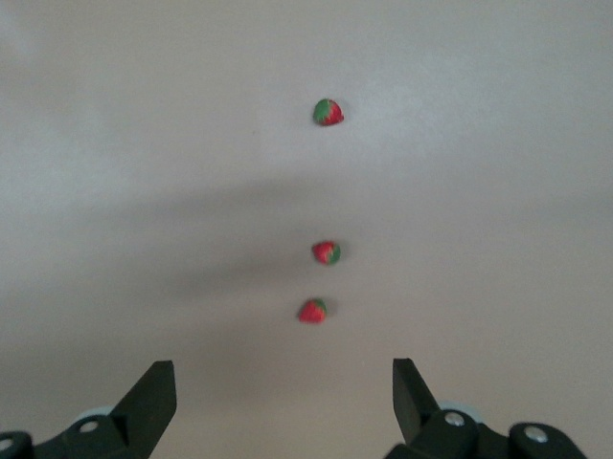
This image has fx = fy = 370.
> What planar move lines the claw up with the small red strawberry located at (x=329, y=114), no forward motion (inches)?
Right 1.5 inches; up 6.5 inches
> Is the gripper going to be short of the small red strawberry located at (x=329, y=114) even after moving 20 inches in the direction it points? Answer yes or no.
No
